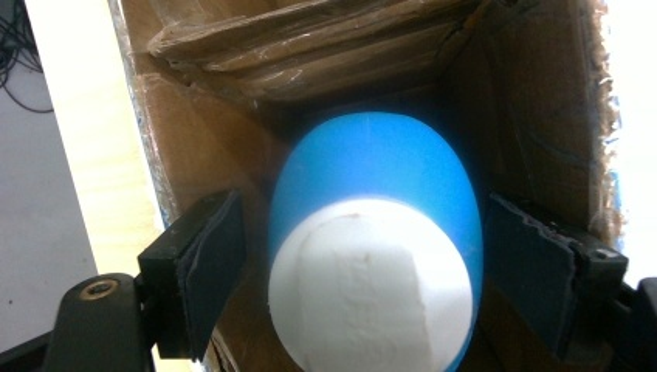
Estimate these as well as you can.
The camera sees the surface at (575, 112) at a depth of 0.073 metres.
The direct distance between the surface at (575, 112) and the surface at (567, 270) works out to 0.035 metres.
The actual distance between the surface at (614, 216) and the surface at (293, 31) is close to 0.090 metres.
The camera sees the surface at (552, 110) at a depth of 0.081 metres.
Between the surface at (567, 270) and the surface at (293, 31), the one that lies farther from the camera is the surface at (293, 31).
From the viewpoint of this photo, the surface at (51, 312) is 1.088 metres away.
